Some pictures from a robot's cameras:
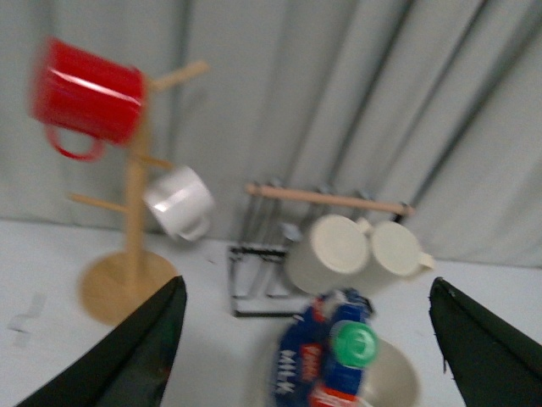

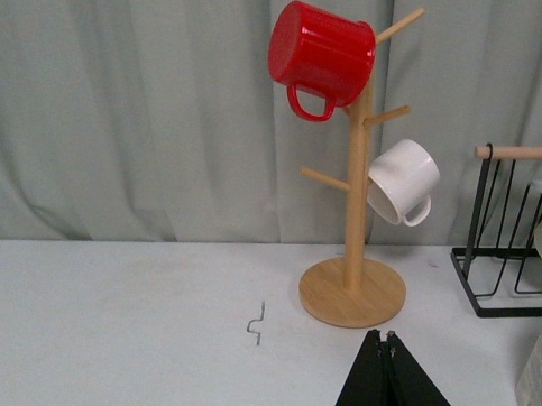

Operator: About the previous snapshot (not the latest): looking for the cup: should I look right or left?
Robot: Left.
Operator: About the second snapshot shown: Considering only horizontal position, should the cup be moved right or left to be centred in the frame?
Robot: Left.
